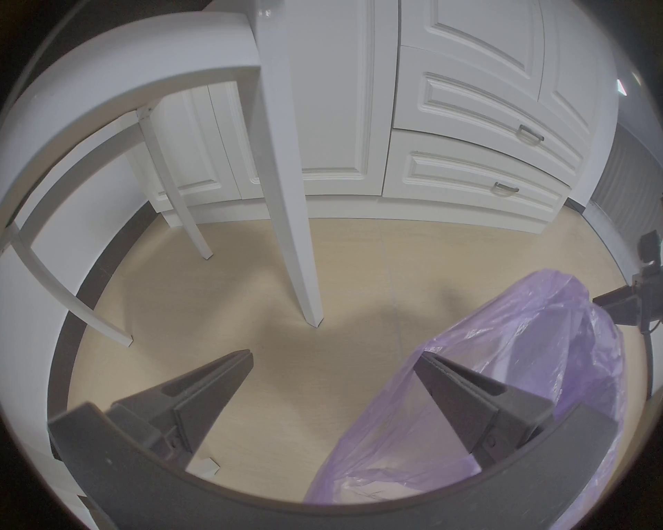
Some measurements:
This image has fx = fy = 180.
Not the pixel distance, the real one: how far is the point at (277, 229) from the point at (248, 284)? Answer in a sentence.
The distance from the point at (277, 229) to the point at (248, 284) is 28.6 cm.
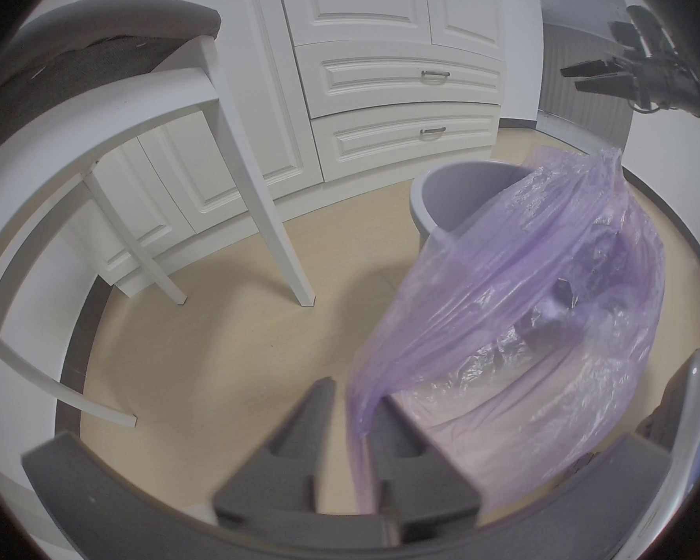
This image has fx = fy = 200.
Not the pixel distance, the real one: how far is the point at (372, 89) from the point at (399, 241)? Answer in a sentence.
The distance from the point at (372, 89) to the point at (399, 241) is 41.2 cm.
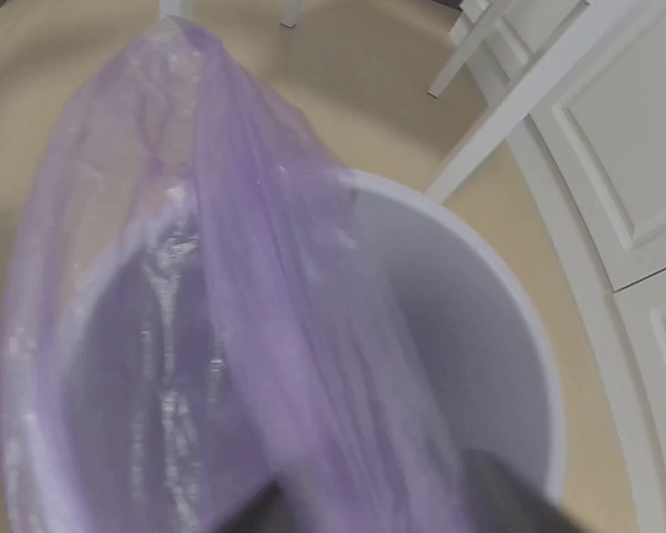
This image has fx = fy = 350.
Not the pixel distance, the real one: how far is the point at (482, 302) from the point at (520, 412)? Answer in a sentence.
The distance from the point at (482, 302) to the point at (520, 412) is 6.6 cm.
